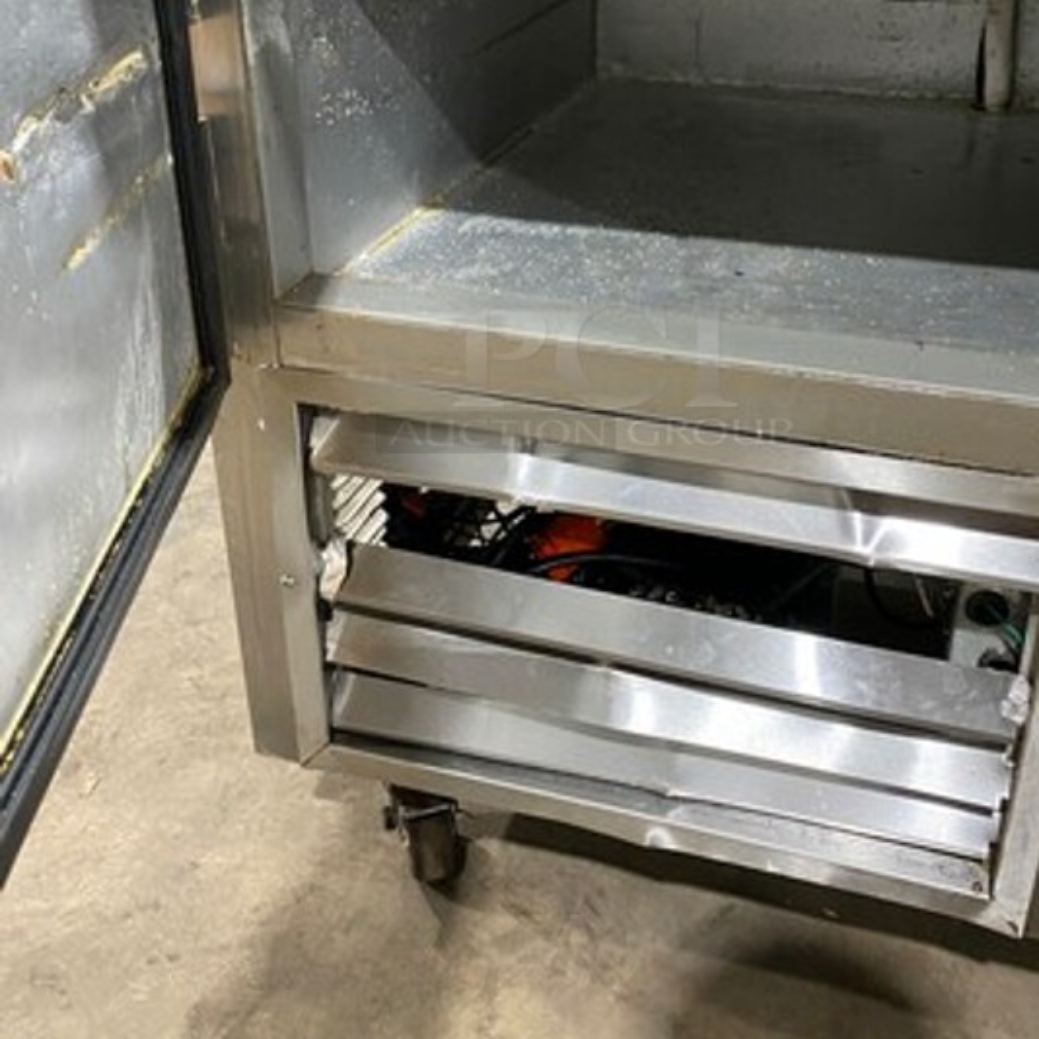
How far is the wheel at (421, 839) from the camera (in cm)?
97.1
